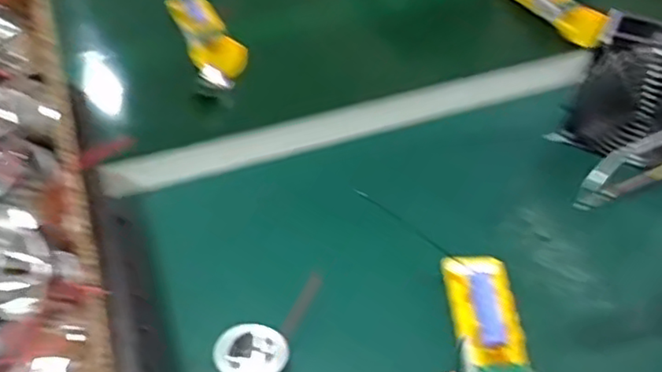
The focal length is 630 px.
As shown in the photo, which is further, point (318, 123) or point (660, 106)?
point (318, 123)

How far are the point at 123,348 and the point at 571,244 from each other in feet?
1.230

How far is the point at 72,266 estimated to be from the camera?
0.306 m

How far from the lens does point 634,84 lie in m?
0.547

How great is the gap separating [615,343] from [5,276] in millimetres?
415

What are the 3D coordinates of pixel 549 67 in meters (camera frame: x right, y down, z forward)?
(0.231, -0.124, 0.684)

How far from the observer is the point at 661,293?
0.492m

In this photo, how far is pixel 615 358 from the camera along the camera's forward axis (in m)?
0.462

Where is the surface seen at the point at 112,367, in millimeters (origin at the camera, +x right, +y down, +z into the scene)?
(-102, 85, 284)

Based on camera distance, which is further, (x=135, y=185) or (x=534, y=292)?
(x=135, y=185)

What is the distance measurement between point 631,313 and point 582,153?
0.573 ft

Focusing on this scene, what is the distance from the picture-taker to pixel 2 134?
14.72 inches

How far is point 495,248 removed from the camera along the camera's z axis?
20.88 inches

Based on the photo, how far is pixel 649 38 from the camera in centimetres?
52.7

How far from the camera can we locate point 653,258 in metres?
0.519

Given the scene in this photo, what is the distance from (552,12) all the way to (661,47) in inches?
9.43

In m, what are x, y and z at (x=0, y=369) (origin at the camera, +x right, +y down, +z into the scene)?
(-0.159, 0.088, 0.291)

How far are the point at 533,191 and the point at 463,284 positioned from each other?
141 millimetres

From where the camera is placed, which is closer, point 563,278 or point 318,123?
point 563,278

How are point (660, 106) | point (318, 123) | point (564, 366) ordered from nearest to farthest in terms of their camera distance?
point (564, 366)
point (660, 106)
point (318, 123)

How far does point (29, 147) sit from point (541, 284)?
382mm

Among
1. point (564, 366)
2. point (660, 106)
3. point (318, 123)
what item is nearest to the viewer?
point (564, 366)

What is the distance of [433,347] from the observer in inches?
19.68
